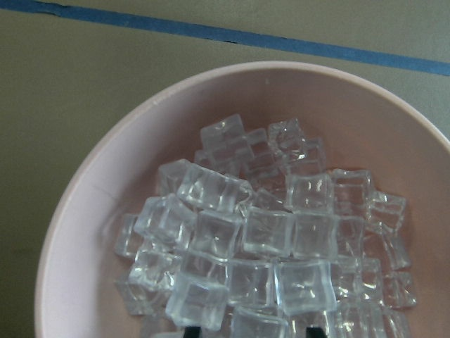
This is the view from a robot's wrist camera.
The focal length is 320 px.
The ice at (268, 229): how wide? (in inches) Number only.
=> 1.0
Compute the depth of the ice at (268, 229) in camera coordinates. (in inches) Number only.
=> 6.9
